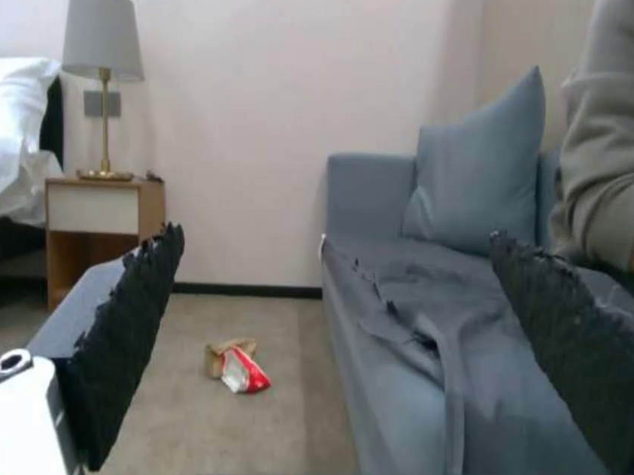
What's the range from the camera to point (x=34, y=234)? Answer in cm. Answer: 157 centimetres
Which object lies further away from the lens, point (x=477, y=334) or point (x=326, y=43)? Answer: Point (x=326, y=43)
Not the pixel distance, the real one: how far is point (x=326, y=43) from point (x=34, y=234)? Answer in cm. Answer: 152 centimetres
